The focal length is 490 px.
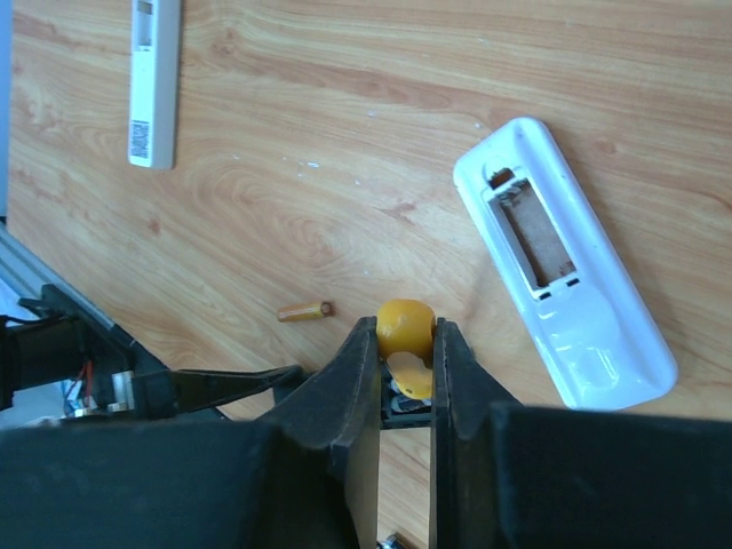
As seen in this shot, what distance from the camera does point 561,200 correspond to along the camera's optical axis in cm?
20.1

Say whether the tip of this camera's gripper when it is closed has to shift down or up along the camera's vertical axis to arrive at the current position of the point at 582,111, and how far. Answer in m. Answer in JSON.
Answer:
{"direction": "up", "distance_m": 0.089}

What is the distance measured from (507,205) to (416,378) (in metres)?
0.12

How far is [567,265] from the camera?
205 mm

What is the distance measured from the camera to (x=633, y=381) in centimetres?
18.8

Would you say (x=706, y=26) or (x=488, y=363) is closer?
(x=706, y=26)

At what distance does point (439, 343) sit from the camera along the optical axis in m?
0.12

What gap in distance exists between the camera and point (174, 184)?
41.7 centimetres

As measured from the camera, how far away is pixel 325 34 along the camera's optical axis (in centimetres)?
29.9

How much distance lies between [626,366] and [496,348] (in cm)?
6.8

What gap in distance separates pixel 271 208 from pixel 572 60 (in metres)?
0.21

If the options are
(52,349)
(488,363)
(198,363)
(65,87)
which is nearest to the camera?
(488,363)

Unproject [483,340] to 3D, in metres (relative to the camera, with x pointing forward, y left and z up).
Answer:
(0.250, -0.061, -0.034)

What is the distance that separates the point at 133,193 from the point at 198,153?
0.11 m

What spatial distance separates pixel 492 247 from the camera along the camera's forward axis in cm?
22.4

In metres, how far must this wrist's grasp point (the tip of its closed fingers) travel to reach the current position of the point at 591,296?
0.10

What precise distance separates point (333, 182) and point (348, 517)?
0.847 ft

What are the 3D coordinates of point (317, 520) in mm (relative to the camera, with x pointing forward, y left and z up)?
(57, 5, -28)

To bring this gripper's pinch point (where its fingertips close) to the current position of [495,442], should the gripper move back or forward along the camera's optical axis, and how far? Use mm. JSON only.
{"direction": "back", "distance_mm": 112}

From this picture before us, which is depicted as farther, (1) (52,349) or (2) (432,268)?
(1) (52,349)

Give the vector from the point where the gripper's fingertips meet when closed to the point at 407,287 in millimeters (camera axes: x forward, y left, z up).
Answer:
(128, -18, 10)

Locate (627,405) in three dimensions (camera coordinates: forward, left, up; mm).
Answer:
(192, -107, -53)

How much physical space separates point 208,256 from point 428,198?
20.6cm

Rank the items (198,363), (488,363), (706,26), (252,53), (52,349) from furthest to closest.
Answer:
(52,349)
(198,363)
(252,53)
(488,363)
(706,26)

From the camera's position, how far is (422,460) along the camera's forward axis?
281 millimetres

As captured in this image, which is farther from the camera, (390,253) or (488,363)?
(390,253)

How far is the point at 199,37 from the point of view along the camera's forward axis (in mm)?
378
